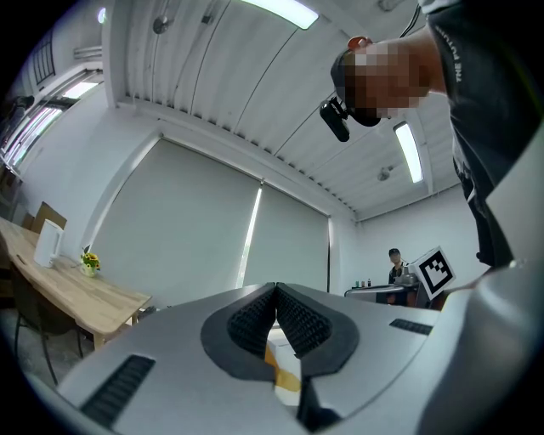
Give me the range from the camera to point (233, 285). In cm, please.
137.9 cm.
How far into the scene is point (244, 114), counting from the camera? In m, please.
1.390 m.
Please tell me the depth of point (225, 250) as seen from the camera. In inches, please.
57.6 in.
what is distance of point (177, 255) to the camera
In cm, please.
115.3 cm.
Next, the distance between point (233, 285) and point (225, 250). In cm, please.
43.7 cm.
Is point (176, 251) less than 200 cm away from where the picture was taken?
Yes.
